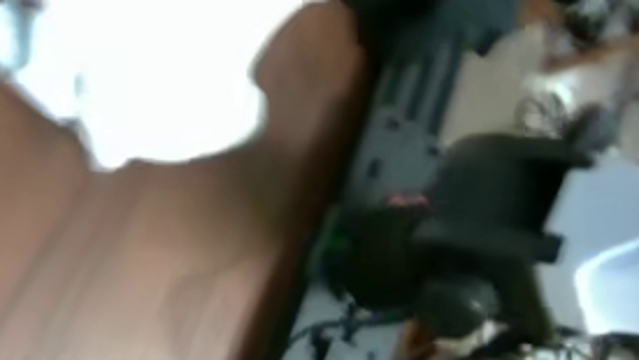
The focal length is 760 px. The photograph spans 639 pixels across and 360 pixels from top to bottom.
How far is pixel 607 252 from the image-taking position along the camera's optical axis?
1.107 ft

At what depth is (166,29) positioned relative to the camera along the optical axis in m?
0.401

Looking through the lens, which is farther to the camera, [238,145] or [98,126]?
[238,145]

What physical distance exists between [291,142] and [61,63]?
0.163 metres

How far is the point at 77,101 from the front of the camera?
1.275 ft

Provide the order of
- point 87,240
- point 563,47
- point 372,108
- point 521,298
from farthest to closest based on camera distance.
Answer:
point 563,47, point 372,108, point 87,240, point 521,298

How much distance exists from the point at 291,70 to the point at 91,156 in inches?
6.01

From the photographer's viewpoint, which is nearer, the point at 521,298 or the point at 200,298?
the point at 521,298

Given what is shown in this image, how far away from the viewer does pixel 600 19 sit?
7.212ft

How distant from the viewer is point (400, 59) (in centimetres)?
52.5

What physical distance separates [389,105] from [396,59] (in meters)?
0.037

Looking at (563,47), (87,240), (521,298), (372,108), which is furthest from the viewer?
(563,47)

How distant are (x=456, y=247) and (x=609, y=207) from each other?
65 mm

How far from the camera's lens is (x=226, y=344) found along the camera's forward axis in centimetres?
43.8

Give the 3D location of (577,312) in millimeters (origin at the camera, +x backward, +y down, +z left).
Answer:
(-353, 57, -107)

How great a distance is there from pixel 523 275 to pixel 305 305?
0.135 metres

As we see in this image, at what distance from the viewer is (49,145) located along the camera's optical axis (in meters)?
0.391

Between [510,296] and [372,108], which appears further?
[372,108]

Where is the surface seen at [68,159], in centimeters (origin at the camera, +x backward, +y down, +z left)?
(-39.7, -1.1, 13.7)

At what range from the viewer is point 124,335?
0.401 m

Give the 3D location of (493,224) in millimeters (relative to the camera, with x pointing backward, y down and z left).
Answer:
(-366, 20, -76)

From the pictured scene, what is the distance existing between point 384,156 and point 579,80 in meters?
1.797

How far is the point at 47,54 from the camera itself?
374 mm
